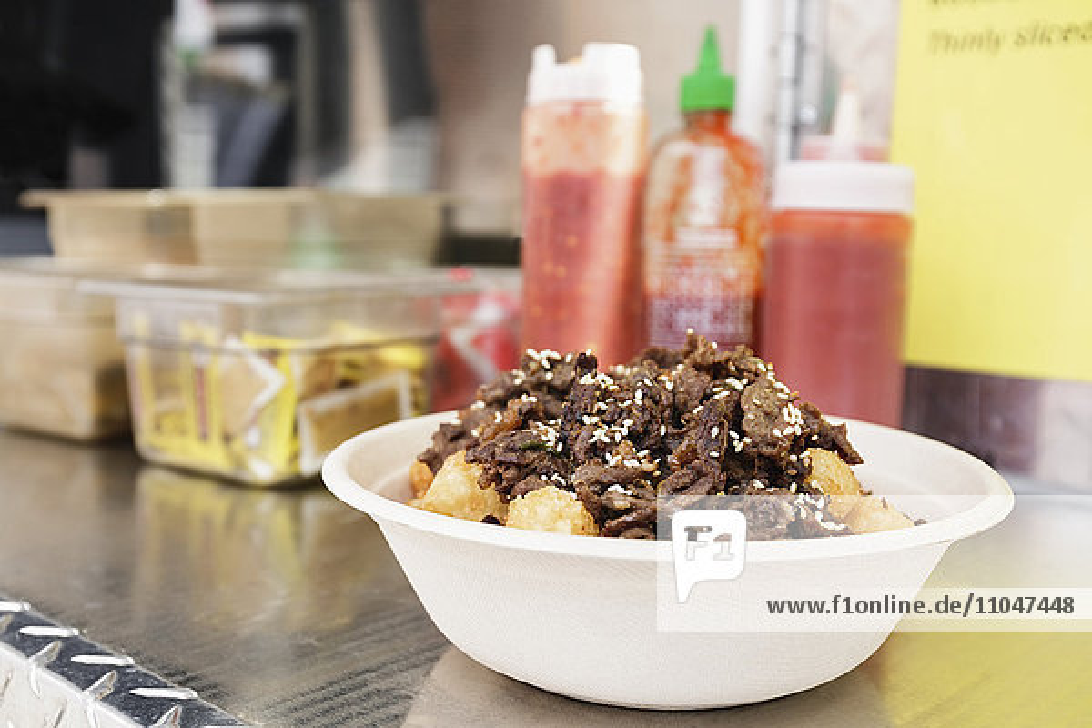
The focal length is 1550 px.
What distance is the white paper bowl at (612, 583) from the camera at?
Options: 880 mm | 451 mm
451 mm
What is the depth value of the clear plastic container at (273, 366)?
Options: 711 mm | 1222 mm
711 mm
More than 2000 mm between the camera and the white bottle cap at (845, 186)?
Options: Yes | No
No
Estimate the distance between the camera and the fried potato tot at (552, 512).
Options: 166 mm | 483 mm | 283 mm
483 mm
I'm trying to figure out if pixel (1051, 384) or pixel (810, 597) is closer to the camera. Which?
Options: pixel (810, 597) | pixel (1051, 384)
pixel (810, 597)
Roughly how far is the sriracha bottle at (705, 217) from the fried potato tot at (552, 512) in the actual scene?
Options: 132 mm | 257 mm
257 mm
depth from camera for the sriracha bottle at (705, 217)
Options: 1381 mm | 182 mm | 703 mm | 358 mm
703 mm
